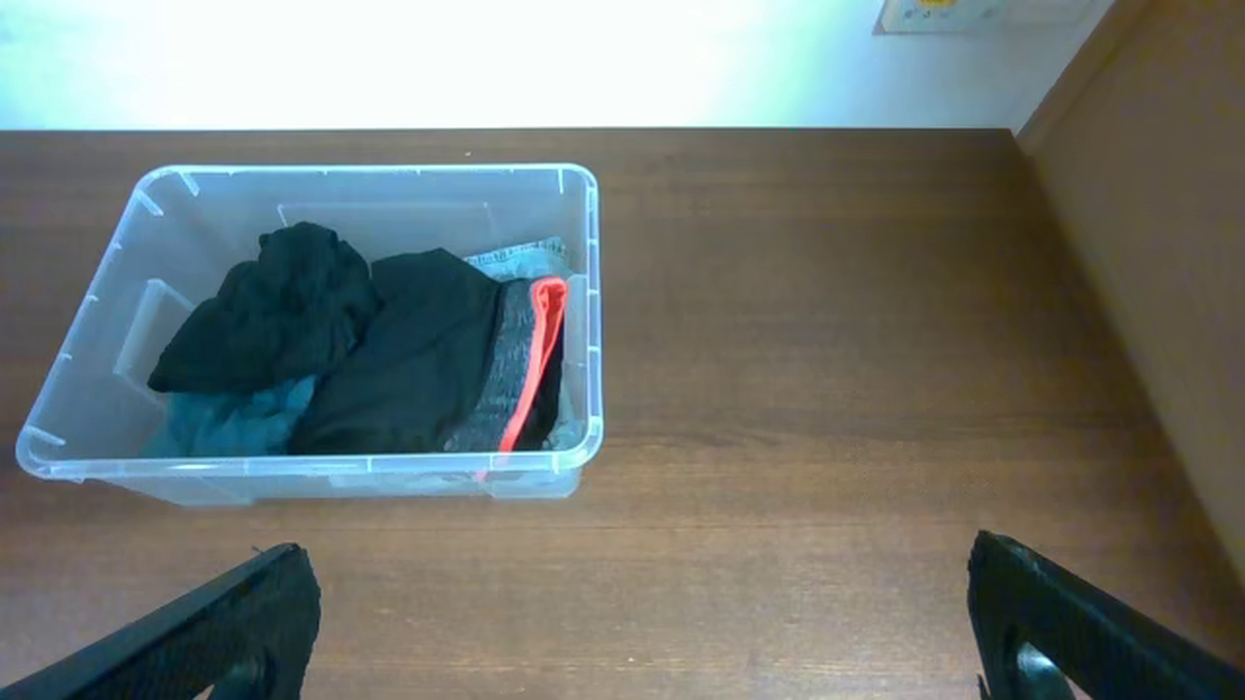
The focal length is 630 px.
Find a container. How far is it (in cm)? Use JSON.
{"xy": [469, 210], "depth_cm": 58.3}
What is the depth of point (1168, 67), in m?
0.62
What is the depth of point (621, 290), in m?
0.66
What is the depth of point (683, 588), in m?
0.51
